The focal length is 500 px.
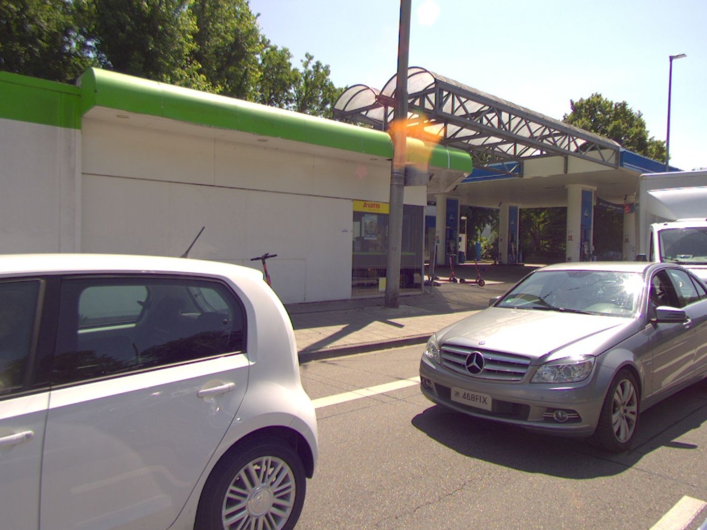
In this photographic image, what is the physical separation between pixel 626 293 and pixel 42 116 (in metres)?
8.46

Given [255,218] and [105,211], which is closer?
[105,211]

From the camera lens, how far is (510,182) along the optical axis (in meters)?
27.4

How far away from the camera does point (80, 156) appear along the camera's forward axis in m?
8.14

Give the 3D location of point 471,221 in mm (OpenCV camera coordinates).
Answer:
(12041, -4349, 51521)

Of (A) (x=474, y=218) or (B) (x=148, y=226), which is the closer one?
(B) (x=148, y=226)

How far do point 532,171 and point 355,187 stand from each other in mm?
14850

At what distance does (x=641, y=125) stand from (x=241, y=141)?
152 ft

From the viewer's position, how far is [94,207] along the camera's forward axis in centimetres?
839

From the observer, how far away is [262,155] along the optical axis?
10497mm

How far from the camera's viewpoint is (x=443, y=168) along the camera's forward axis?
13.0 metres

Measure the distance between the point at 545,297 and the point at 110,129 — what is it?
7.46 meters

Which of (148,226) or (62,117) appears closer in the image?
(62,117)

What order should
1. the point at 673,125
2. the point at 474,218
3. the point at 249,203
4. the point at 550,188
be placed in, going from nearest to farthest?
the point at 249,203 < the point at 673,125 < the point at 550,188 < the point at 474,218

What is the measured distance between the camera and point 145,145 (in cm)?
890

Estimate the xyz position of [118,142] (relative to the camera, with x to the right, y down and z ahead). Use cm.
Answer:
(-413, -206, 858)

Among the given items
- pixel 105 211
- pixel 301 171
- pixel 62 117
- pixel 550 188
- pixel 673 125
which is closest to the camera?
pixel 62 117

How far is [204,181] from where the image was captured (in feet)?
31.7

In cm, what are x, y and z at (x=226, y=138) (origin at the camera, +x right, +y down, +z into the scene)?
(-253, -243, 982)

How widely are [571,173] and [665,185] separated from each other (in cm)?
1301

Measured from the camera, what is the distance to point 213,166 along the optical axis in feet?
32.1

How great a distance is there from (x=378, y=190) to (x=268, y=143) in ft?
11.2

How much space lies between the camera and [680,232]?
10976 mm
